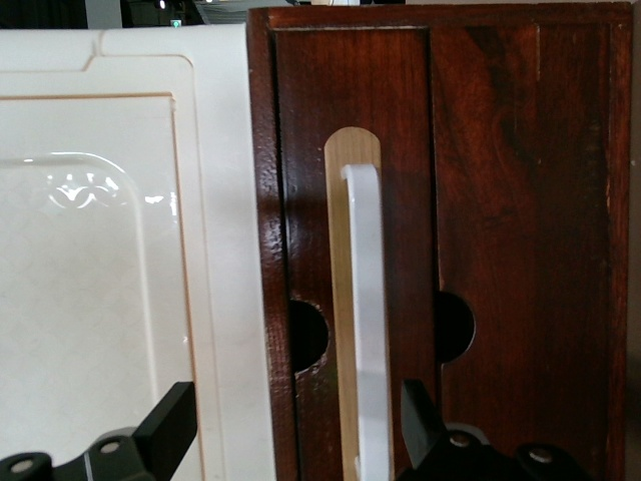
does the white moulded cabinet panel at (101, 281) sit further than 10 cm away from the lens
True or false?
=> true
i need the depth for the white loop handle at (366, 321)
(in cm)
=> 18.2 cm
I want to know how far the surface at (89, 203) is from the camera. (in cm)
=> 20.2 cm
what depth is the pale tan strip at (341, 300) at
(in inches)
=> 8.2 in
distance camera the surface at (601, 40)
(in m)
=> 0.203 m
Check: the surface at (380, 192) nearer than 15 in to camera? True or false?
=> true
